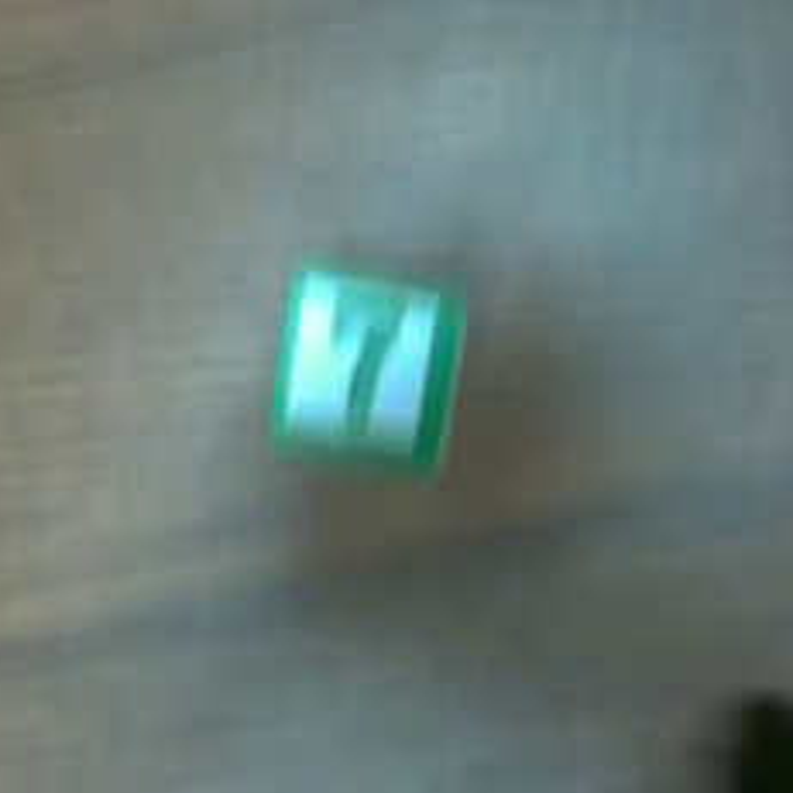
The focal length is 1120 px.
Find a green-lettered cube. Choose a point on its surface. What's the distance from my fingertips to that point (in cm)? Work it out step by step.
Where the fingertips would meet: at (290, 744), depth ≈ 9.5 cm
Green-lettered cube: at (375, 327), depth ≈ 18.1 cm
Ahead = object depth - fingertip depth = 18.1 - 9.5 = 8.6 cm
Right of the fingertips ≈ 1.4 cm
Down from the fingertips ≈ -3.6 cm
Total distance = √(ahead² + right² + down²) = √(8.6² + 1.4² + (-3.6)²) = 9.4 cm
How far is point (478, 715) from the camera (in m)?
0.209
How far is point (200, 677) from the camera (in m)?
0.220
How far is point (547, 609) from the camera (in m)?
0.207
